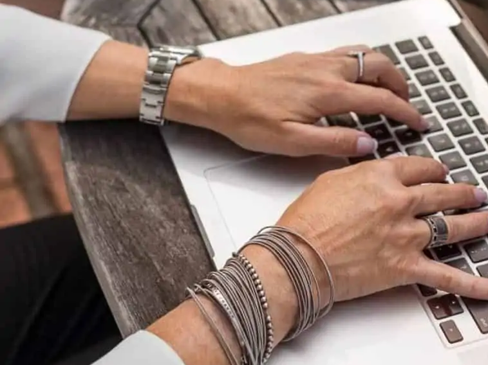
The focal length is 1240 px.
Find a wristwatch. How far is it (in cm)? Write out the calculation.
Pixel: (161, 79)
Edge pixels: (142, 122), (177, 46)
Span in the image = sqrt((177 - 142)**2 + (122 - 46)**2) = 84 px
Physical span ~ 6.5 cm
Distance = focal length * physical span / span in the image = 1240 * 6.5 / 84 = 96.0 cm
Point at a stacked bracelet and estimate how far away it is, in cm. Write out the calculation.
Pixel: (254, 302)
Edge pixels: (223, 351), (304, 239)
Span in the image = sqrt((304 - 223)**2 + (351 - 239)**2) = 138 px
Physical span ~ 9.4 cm
Distance = focal length * physical span / span in the image = 1240 * 9.4 / 138 = 84.5 cm
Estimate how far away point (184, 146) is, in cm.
95.2
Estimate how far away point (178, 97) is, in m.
0.955
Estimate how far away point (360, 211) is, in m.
0.884
